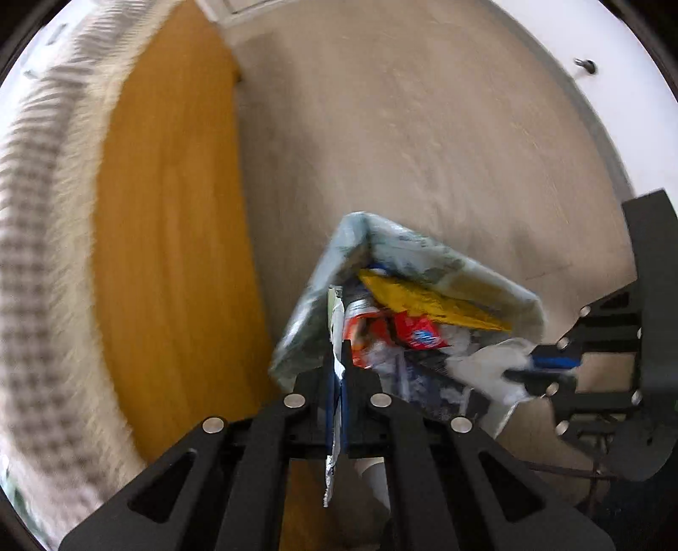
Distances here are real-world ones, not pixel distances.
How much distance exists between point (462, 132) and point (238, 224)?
0.45m

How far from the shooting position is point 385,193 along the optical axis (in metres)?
0.43

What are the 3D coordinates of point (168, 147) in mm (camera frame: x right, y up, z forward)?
(-177, 147, 206)

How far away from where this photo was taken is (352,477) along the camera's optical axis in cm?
39.4

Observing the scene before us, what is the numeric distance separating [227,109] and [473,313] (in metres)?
0.55

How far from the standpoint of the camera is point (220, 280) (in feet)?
0.92

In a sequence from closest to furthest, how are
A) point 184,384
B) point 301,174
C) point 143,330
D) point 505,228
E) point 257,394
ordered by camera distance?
1. point 143,330
2. point 184,384
3. point 257,394
4. point 505,228
5. point 301,174

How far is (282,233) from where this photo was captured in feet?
1.48

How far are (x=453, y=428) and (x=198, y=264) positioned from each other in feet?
0.85

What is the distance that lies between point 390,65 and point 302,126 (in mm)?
271

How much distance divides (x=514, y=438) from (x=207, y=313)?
568 mm

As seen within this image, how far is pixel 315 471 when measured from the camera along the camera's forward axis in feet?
1.29

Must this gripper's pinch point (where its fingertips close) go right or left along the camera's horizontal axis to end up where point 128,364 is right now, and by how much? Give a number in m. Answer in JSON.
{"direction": "left", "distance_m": 0.134}

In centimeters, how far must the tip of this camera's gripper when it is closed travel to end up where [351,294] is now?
22.0

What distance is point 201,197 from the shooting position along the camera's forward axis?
26.8 centimetres

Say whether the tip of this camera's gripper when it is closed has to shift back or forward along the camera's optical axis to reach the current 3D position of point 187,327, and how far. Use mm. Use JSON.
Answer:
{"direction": "forward", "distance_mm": 69}

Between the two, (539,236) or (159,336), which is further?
(539,236)

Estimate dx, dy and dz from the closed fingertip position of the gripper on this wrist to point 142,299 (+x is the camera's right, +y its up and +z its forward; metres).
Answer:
(-0.141, 0.025, 0.023)

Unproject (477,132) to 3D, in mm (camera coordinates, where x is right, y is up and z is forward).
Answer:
(284, 306, 399)

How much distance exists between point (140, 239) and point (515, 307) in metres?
0.38

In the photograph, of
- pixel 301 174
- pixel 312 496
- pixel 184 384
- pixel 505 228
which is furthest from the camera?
pixel 301 174

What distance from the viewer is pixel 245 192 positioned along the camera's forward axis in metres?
0.47

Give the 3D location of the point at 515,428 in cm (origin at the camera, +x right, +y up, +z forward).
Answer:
(35.1, -27.9, 36.0)

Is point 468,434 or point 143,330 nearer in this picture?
point 468,434

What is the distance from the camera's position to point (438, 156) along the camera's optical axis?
1.354 feet

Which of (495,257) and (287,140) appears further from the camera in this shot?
(287,140)

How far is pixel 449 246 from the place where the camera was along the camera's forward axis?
40.5 cm
